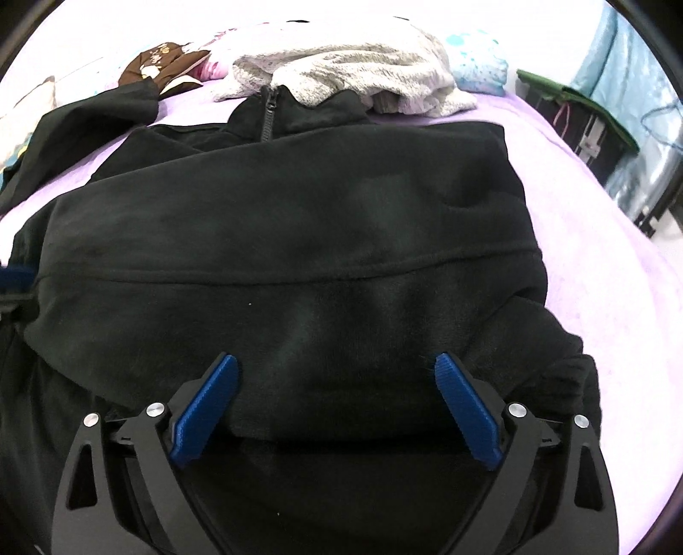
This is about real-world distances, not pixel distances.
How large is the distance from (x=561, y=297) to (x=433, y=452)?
0.15 m

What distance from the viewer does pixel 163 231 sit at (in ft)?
0.47

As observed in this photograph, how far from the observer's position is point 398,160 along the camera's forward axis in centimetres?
16.3

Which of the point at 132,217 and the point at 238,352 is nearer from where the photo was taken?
the point at 238,352

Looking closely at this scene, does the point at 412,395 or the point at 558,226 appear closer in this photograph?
the point at 412,395

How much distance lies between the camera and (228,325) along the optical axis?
0.12 meters

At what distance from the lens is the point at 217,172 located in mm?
169

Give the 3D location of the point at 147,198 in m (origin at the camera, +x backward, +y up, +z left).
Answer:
(-0.158, 0.068, 0.146)

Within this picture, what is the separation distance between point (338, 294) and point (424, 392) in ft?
0.20

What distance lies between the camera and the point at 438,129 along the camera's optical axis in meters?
0.18

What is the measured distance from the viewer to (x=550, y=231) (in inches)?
7.17

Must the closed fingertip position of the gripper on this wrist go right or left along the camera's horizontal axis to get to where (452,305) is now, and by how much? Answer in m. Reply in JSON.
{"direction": "right", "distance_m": 0.054}

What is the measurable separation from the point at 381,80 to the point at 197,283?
0.32m

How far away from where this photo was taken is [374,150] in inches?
6.71

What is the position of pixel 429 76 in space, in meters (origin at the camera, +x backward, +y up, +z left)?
(-0.274, 0.303, -0.136)

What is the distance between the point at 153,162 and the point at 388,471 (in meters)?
0.33

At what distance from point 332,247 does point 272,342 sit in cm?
5.7

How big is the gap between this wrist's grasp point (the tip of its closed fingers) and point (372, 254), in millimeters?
55

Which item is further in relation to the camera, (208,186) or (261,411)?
(208,186)

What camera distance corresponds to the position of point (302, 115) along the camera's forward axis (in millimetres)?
246

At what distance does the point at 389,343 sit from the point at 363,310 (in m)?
0.02

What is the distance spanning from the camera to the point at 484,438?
0.06 meters

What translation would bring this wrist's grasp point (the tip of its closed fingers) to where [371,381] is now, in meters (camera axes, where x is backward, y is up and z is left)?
(0.026, -0.003, -0.014)

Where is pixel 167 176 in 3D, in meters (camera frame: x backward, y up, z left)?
(-0.168, 0.088, 0.136)

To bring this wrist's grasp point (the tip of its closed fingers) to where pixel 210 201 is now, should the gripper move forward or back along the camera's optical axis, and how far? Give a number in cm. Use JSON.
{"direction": "forward", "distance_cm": 2.7}
